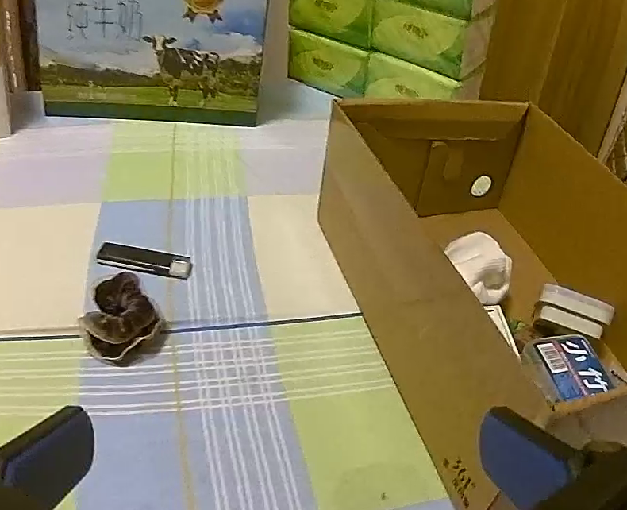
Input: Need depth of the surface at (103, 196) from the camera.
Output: 22.1in
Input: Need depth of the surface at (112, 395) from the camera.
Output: 15.2in
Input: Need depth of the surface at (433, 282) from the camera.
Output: 13.7in
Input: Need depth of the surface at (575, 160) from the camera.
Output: 19.6in
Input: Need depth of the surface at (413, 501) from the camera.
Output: 13.7in
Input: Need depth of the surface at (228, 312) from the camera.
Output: 18.2in
